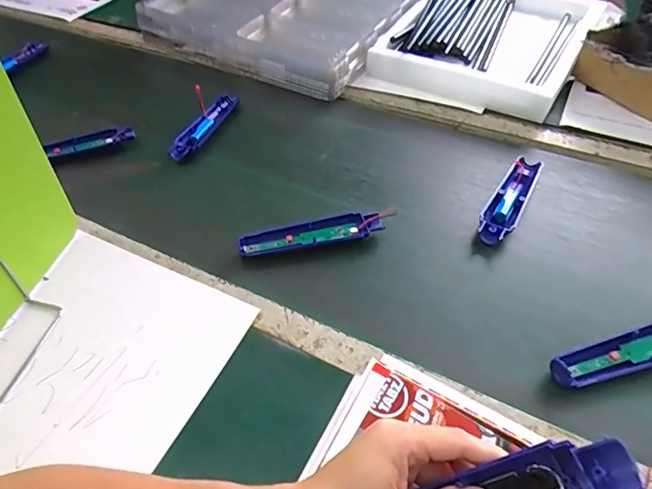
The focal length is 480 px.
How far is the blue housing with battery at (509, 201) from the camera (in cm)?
59.7
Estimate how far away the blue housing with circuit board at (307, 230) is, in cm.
57.0
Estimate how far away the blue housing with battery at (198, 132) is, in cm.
72.4
